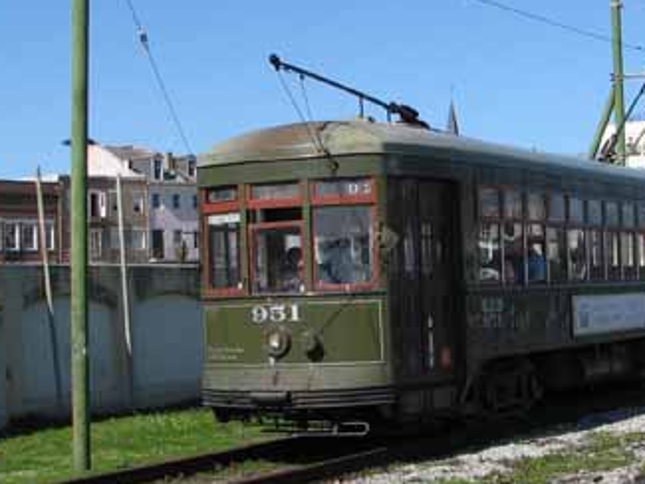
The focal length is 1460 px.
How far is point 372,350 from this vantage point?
13.7 m

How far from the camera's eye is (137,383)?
20387 mm

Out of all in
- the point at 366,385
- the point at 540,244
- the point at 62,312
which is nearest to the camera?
the point at 366,385

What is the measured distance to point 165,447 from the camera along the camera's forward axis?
15808 millimetres

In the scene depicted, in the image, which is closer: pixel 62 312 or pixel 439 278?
pixel 439 278

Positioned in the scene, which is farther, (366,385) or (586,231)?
(586,231)

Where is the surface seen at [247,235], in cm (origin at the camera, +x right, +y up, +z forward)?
(-74, 7, 1449)

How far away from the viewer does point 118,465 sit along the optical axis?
14.2 m

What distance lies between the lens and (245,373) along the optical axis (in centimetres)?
1433

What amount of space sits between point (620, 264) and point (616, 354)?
4.05 feet

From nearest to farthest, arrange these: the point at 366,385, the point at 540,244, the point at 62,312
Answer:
the point at 366,385
the point at 540,244
the point at 62,312

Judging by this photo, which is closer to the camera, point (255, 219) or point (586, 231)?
point (255, 219)

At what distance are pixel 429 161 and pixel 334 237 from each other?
3.96 ft

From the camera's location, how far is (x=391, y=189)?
1384 cm

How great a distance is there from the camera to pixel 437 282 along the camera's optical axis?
1438cm

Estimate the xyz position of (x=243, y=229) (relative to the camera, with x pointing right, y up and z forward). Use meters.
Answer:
(-0.78, 0.13, 14.53)

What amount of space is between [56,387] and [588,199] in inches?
287

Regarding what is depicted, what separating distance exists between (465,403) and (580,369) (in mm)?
3608

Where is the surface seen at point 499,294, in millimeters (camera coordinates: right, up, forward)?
(1873, -559, 15354)

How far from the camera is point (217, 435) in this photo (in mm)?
16644

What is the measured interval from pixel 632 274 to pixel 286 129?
6775 mm

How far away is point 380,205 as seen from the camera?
13.8 metres

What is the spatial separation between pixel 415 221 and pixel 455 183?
2.49 feet
